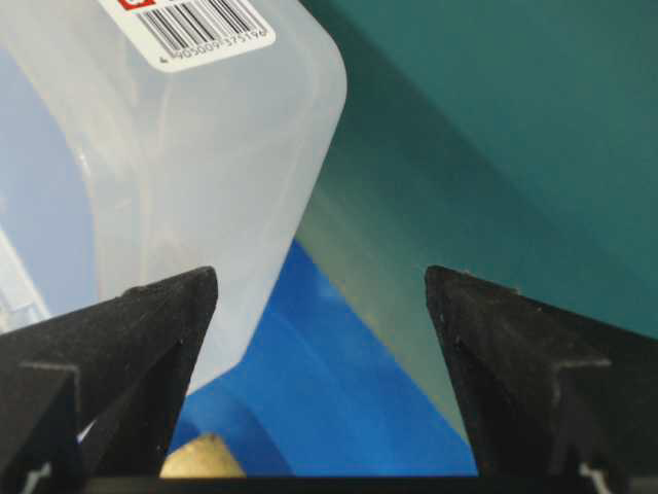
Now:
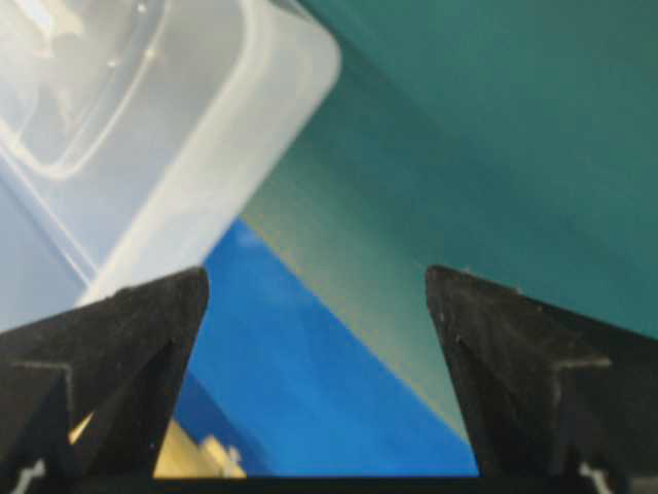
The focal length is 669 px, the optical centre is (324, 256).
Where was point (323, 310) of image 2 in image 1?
[402, 375]
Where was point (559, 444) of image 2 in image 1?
on the gripper
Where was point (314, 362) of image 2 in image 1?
[391, 430]
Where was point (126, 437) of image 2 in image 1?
on the gripper
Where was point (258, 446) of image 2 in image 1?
out of view
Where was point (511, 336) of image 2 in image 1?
on the gripper
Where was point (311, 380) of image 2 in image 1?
[387, 448]
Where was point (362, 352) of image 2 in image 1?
[440, 423]
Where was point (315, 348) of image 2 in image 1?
[392, 415]
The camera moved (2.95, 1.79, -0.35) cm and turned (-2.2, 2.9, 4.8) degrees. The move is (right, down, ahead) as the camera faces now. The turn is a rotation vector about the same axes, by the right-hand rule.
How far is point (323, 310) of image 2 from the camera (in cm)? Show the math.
In image 1: (402, 375)
Lens distortion: small
Corrected for the turn = (402, 375) rotated by (2.2, -2.9, -4.8) degrees = (376, 343)
Shift in x = 376 - 323 = 53 px
Pixels from centre = 376 - 324 = 52 px
Depth = (focal length * move right - pixels from centre * move ahead) / shift = (669 * 2.95 - 52 * (-0.35)) / 53 = (1973.55 - (-18.2)) / 53 = 1991.75 / 53 = 37.6 cm
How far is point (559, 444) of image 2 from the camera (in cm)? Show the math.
In image 1: it moves with the camera, so can't triangulate
Estimated depth: about 8.7 cm
